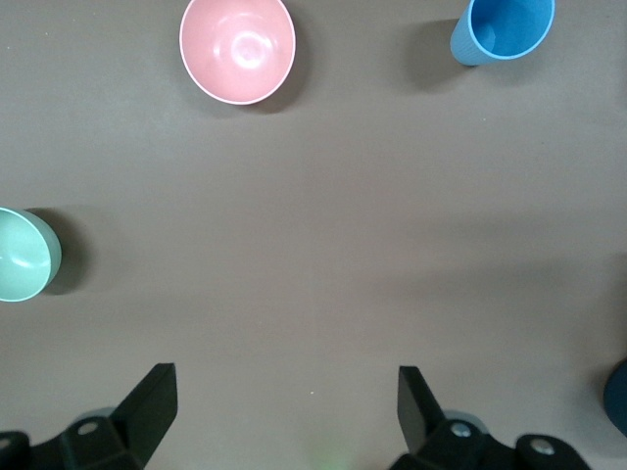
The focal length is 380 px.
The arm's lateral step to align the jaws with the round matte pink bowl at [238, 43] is 83 millimeters to the left.
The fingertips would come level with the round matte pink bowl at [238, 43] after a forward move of 344 millimeters.
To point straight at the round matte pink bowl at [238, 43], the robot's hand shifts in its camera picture up.
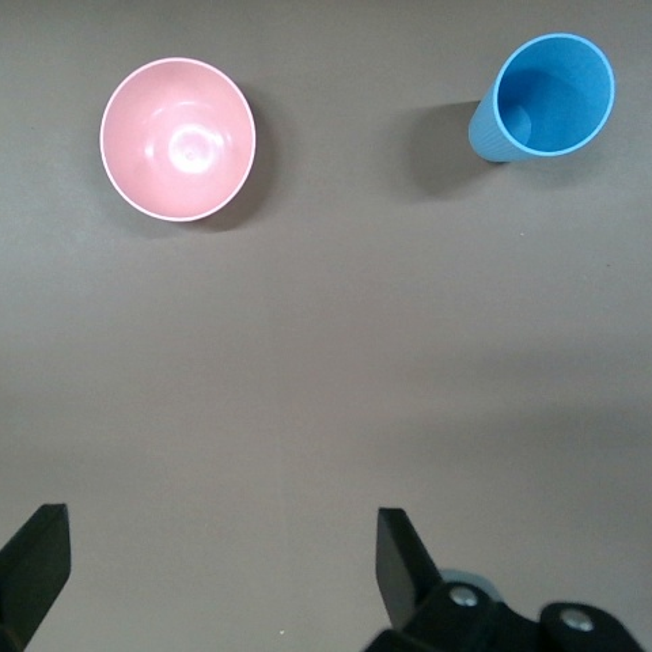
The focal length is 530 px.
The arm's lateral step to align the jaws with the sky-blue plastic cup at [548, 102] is 251 millimeters to the right.
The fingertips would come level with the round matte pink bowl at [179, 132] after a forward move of 349 millimeters.
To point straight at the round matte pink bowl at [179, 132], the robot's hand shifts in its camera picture up.
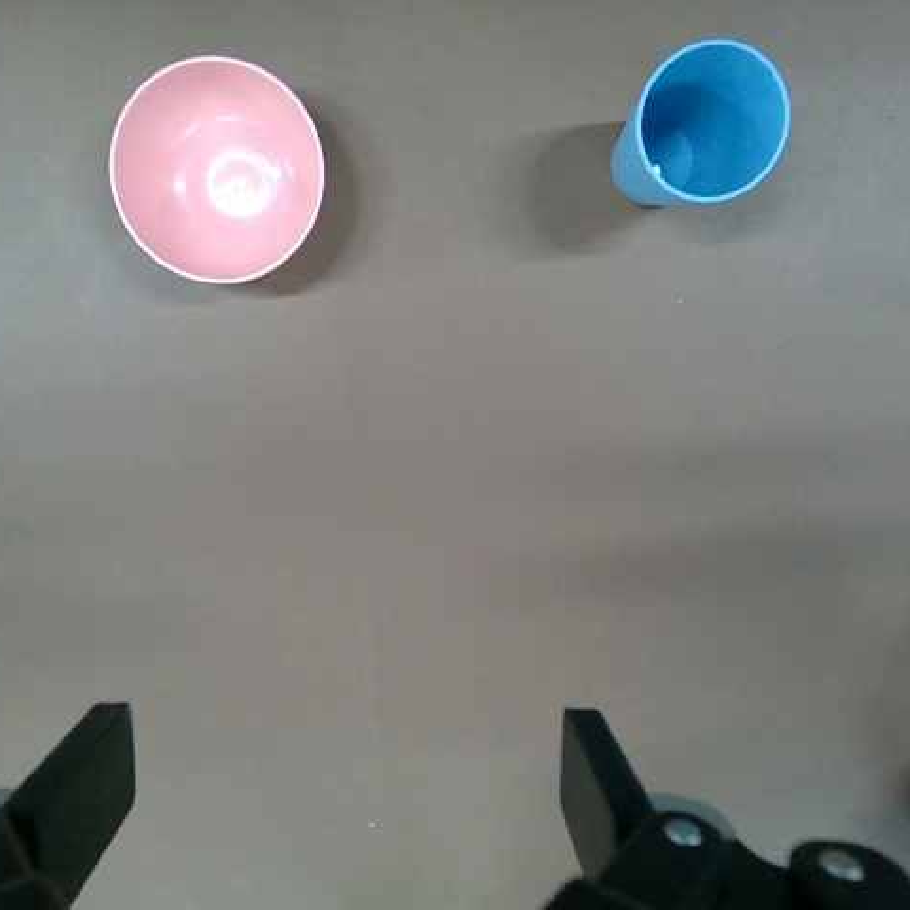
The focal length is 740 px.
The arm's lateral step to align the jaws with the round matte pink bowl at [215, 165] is 113 millimeters to the left.
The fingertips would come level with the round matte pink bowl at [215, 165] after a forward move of 358 millimeters.
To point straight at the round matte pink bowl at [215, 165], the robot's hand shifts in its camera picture up.
